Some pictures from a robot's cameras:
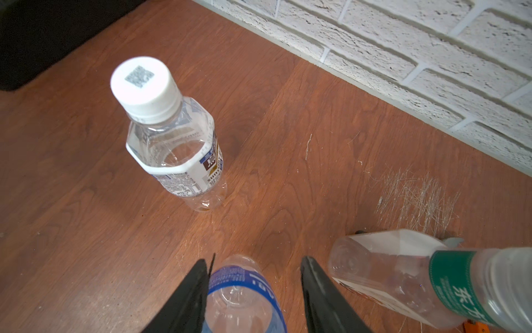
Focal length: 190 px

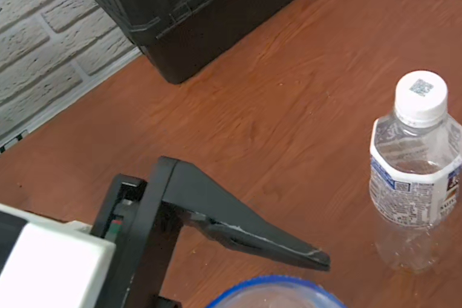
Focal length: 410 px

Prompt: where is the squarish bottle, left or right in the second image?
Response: right

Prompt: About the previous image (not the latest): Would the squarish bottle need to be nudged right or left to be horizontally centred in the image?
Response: right

